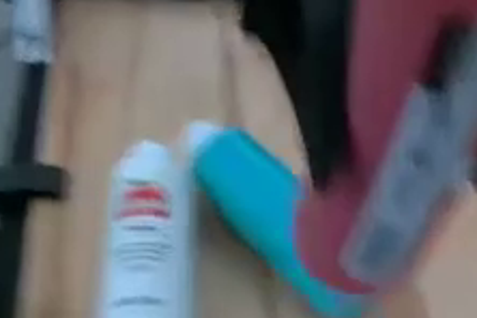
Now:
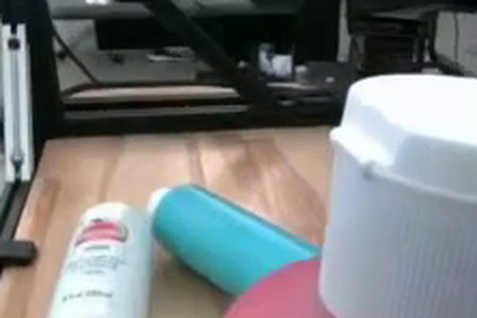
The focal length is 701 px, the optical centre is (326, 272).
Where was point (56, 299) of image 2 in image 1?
[107, 296]
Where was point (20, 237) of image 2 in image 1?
[46, 159]
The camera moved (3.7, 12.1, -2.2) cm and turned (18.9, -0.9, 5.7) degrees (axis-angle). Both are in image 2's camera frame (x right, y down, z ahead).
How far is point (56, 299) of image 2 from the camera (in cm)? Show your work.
Same point in image 1: (107, 296)
Lens distortion: small
With the camera's turn undone = (107, 296) rotated by (-18.9, 0.9, -5.7) degrees = (119, 562)
Shift in y = 562 - 299 = 263 px
Pixels from centre = 562 - 272 = 290 px
Depth = (focal length * move down - pixels from centre * move ahead) / shift = (701 * 12.1 - 290 * (-2.2)) / 263 = (8482.1 - (-638)) / 263 = 9120.1 / 263 = 34.7 cm
